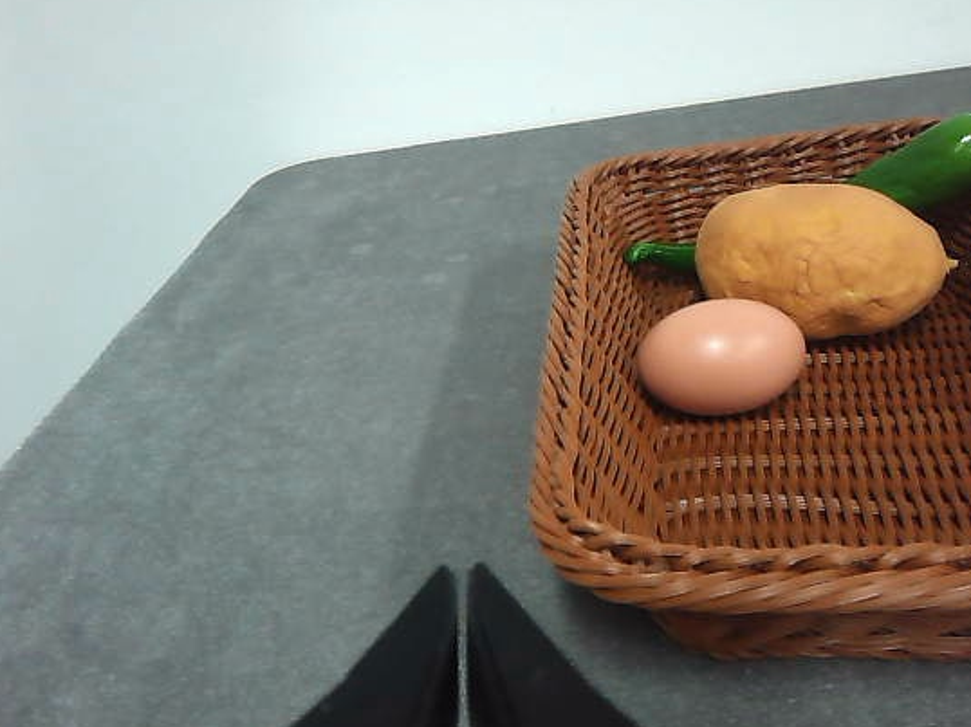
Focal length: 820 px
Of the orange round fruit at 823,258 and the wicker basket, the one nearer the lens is the wicker basket.
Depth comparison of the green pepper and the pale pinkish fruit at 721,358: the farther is the green pepper.
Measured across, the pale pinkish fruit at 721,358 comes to 6.0 centimeters.
